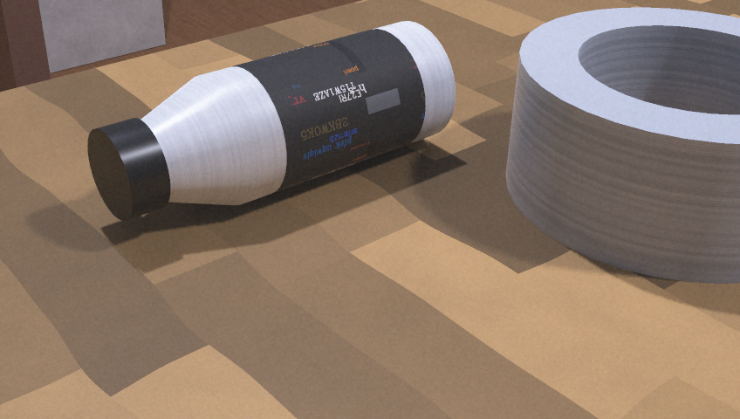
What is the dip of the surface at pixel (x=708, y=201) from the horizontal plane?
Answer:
90 degrees
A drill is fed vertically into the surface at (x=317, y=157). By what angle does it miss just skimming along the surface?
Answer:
12 degrees
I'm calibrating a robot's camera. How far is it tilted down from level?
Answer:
31 degrees
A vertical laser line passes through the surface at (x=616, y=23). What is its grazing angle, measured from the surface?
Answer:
90 degrees
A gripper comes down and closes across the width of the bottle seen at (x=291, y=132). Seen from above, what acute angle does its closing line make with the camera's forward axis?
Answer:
39 degrees
